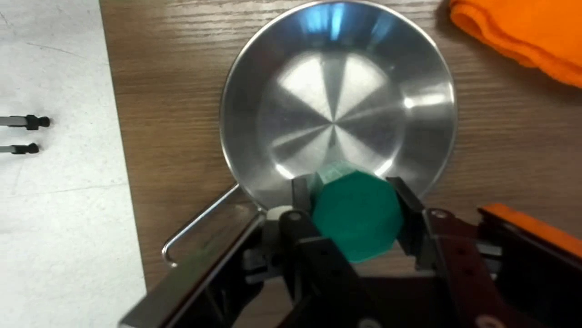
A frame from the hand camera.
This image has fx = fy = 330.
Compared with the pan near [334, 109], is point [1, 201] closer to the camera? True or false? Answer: False
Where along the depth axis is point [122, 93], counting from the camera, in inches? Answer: 8.5 inches
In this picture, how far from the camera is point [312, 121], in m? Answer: 0.214 metres
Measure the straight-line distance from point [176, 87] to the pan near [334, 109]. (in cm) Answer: 10.2 centimetres
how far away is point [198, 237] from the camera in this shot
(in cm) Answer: 23.3 centimetres
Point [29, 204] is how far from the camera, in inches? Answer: 36.8 inches
